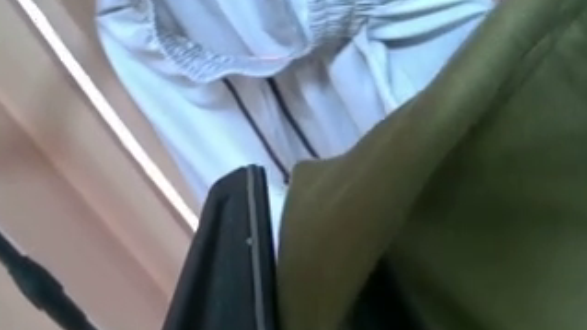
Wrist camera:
A string stretched from pixel column 350, row 21 to pixel column 333, row 21 would measure 11mm.
Of pixel column 140, row 316 and pixel column 13, row 104, the one in front from the camera's view is pixel column 13, row 104.
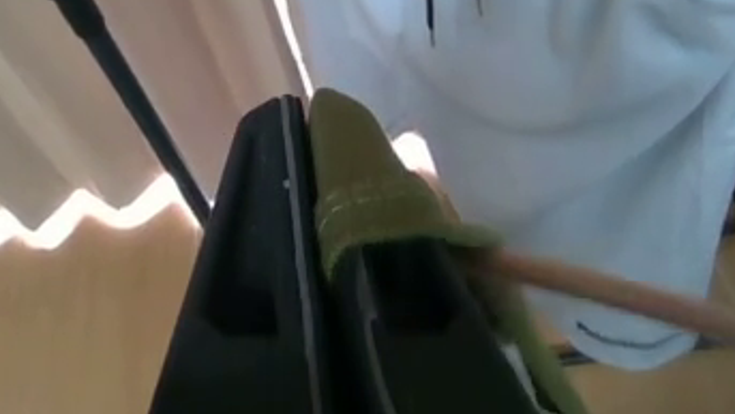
A string stretched from pixel column 609, row 7 to pixel column 95, row 136 would measure 953mm.
Of pixel column 403, row 37 and pixel column 343, row 196, the one in front from the camera's view is pixel column 343, row 196.
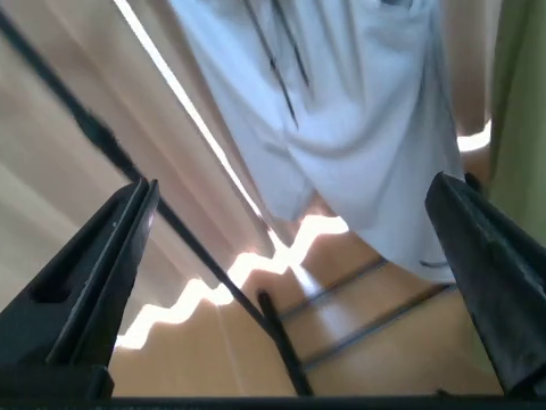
A string stretched from pixel column 8, row 365 to pixel column 25, row 185 would measure 897mm.
Of pixel column 266, row 203 and pixel column 361, row 227, the one in front from the camera's view is pixel column 361, row 227.
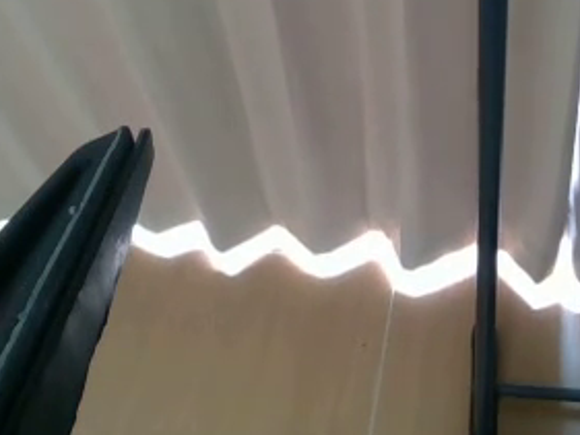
A string stretched from pixel column 568, row 99 to pixel column 353, row 273 would measure 550mm.
Of pixel column 403, row 34 and pixel column 21, row 99, the one in front from the camera's view is pixel column 403, row 34.
